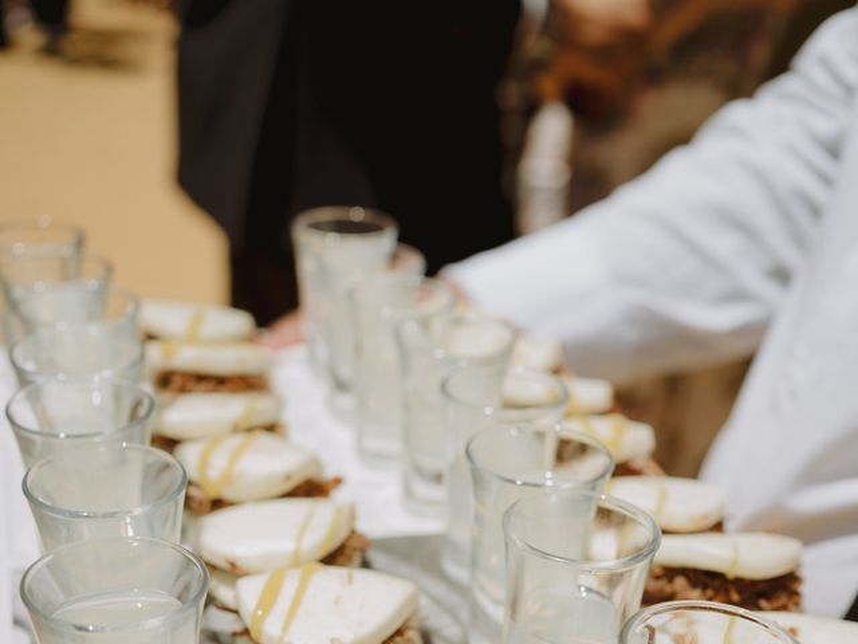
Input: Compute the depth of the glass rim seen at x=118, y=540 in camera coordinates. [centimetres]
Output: ~47.5 cm
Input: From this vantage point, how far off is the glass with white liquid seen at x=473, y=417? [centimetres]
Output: ~57.6 cm
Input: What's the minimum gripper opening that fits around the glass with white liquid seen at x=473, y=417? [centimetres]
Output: ~4.0 cm
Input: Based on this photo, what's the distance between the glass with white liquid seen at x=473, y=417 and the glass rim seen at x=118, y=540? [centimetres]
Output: ~15.2 cm
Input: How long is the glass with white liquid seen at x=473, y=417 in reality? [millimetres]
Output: ~78 mm
